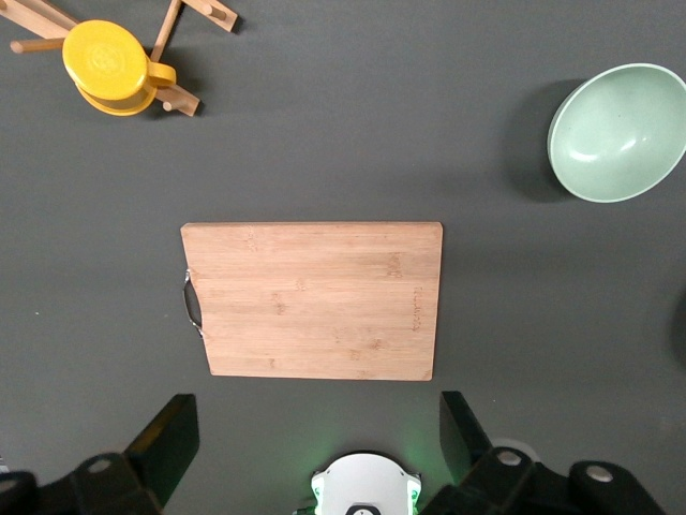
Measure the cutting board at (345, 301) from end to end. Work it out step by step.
True span: about 32.5 cm
Edge pixels: (198, 301), (436, 301)
Span in pixels = 436 - 198 = 238 px
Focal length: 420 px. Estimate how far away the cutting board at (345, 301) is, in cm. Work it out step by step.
Depth = focal length * true span / span in pixels = 420 * 32.5 / 238 = 57.4 cm
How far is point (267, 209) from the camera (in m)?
0.524
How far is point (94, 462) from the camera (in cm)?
10.5
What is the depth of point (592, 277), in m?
0.531
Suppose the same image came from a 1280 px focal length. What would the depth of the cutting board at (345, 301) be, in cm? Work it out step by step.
Depth = focal length * true span / span in pixels = 1280 * 32.5 / 238 = 174.8 cm
